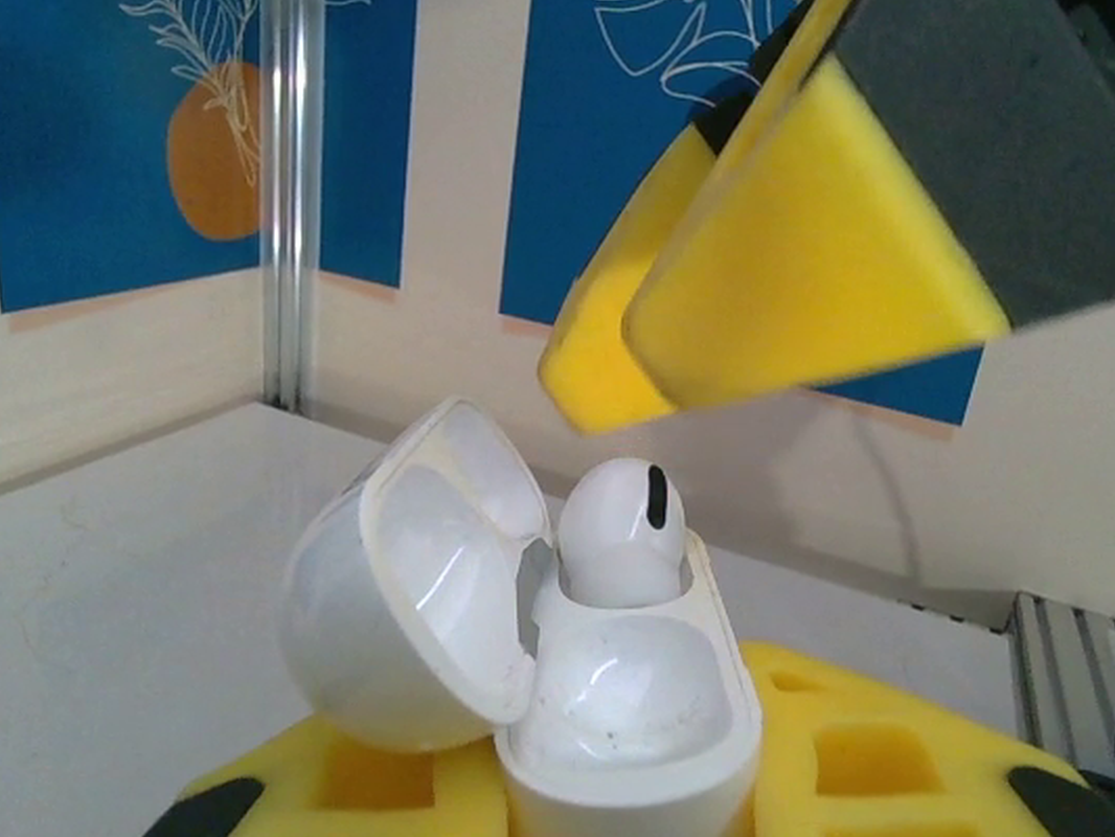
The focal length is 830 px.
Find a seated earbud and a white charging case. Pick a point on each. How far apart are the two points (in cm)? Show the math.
Seated earbud: at (624, 517), depth ~ 8.9 cm
White charging case: at (434, 630), depth ~ 6.0 cm
Gap across the image ~ 1.4 cm
Depth gap = 8.9 - 6.0 = 2.9 cm
Straight-line distance = sqrt(gap across the image**2 + depth gap**2) = sqrt(1.4**2 + 2.9**2) = 3.2 cm
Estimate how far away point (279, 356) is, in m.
0.85
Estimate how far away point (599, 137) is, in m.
0.70
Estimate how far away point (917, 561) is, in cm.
69.4
